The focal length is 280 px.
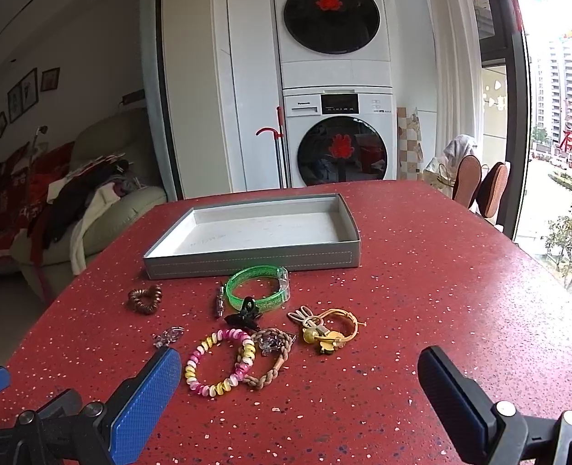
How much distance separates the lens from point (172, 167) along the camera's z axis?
1.311m

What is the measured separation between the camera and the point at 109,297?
339 millimetres

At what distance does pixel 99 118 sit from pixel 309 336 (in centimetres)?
264.2

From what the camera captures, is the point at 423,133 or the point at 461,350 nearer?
the point at 461,350

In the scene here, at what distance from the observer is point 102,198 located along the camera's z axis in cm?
115.0

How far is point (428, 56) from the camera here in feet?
4.274

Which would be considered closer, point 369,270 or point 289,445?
point 289,445

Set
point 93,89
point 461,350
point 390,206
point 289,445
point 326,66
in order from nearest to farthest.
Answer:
point 289,445, point 461,350, point 390,206, point 326,66, point 93,89

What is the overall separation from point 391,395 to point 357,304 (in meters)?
0.115

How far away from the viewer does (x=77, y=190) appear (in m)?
1.097

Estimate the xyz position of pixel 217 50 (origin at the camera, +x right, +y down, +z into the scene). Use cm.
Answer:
(-31.9, -85.4, 108.5)

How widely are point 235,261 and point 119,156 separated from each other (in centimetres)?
138.6

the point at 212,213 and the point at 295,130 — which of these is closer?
the point at 212,213

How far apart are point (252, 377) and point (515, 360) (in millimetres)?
234

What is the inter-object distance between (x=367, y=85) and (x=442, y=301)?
139.0cm

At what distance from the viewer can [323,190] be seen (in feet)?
2.212

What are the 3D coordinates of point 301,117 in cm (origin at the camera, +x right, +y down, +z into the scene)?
(7.5, -62.2, 142.3)

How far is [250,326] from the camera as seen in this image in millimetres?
249

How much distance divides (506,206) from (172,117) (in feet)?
5.352

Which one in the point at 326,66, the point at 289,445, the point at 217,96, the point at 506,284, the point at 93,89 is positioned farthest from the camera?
the point at 93,89

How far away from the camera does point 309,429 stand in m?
0.156

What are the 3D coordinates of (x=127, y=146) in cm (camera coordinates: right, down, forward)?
(-98.2, -56.4, 150.5)

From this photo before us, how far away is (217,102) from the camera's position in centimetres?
116.1
